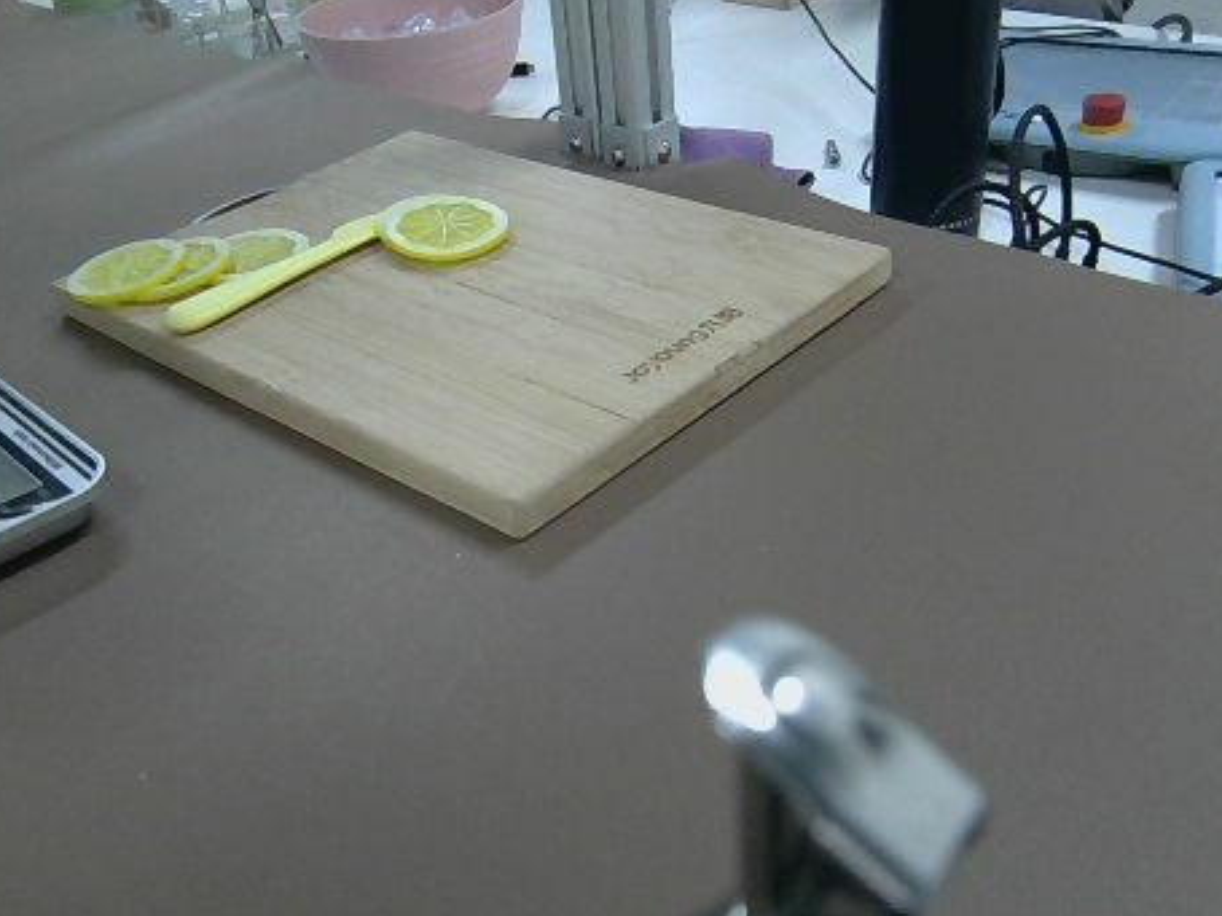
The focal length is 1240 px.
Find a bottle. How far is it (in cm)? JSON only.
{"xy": [938, 52], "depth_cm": 71.8}
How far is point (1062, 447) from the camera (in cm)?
44.8
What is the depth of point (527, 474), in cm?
43.6
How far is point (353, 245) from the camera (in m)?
0.593
